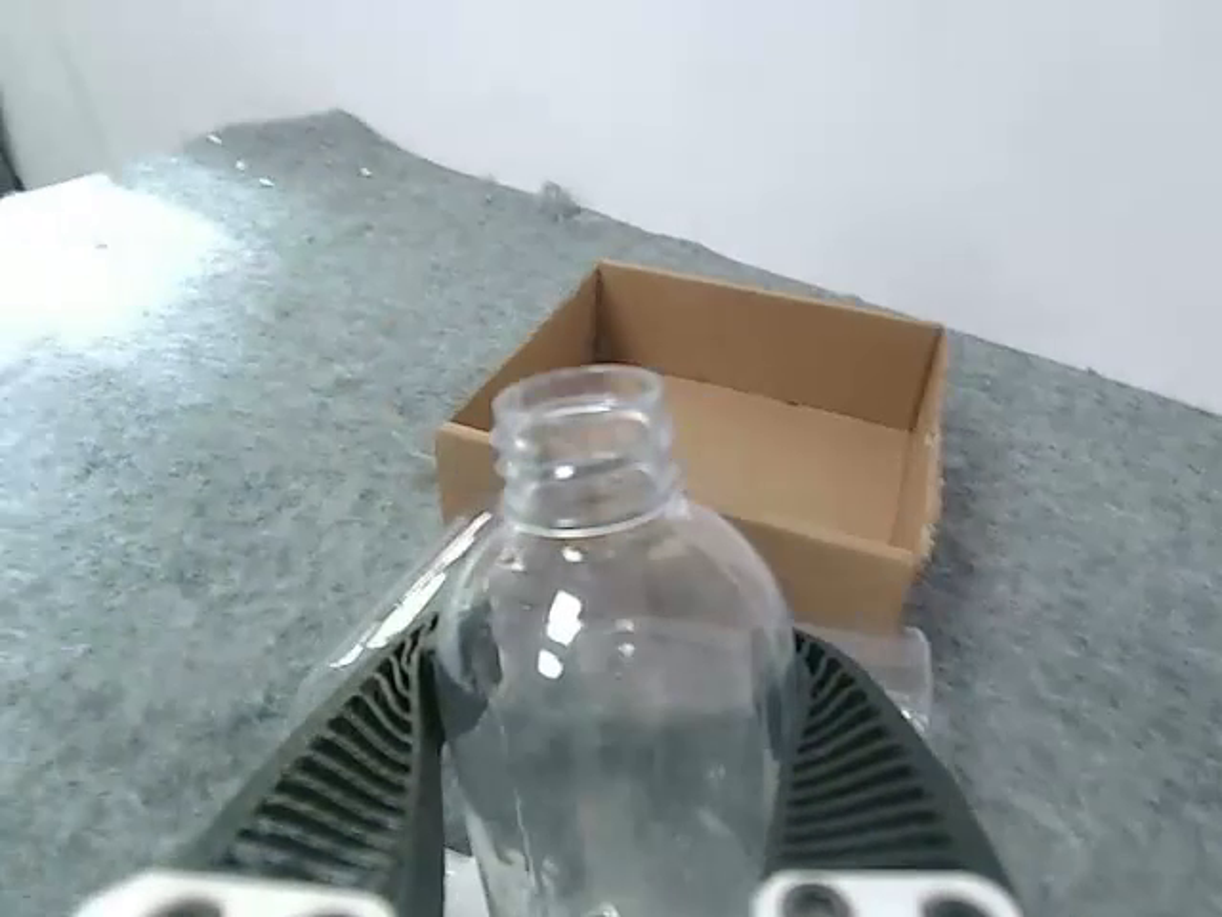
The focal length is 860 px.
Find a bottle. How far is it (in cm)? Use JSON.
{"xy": [613, 658], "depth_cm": 10.3}
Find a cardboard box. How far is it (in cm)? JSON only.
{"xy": [804, 400], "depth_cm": 42.0}
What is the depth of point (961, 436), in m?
0.376
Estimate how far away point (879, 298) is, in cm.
53.5
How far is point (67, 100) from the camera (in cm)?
95.3
